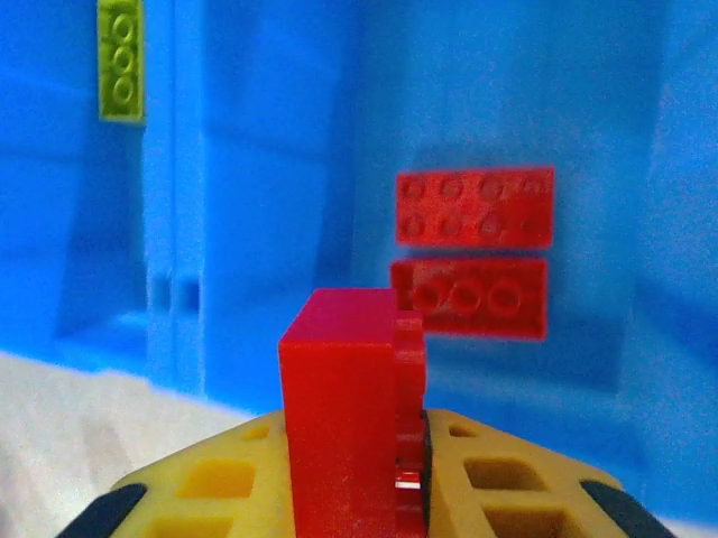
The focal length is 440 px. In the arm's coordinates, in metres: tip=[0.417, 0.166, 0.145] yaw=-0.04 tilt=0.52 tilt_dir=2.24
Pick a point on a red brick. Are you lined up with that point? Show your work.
Red brick: pixel (349, 382)
Spot straight below the gripper: (360, 436)
Error right in the picture ≈ 0.005 m, after correcting for the viewing angle (in raw pixels, the point is left of the landing spot)
Error up in the picture ≈ 0.018 m
Picture right, in the arm's axes = (cos(yaw), sin(yaw)) = (cos(-0.04), sin(-0.04)) = (0.999, -0.040)
Picture up, in the arm's axes = (-sin(yaw), cos(yaw)) = (0.040, 0.999)
Move = error right × picture right + error up × picture up = 0.005 × (0.999, -0.040) + 0.018 × (0.040, 0.999) = (0.006, 0.018) m
Goal = tip + move = (0.417, 0.166) + (0.006, 0.018) = (0.423, 0.184) m
Length of the move = √(0.006² + 0.018²) = 0.019 m
Lined up (within 0.02 m)? 0.019 < 0.02, so yes
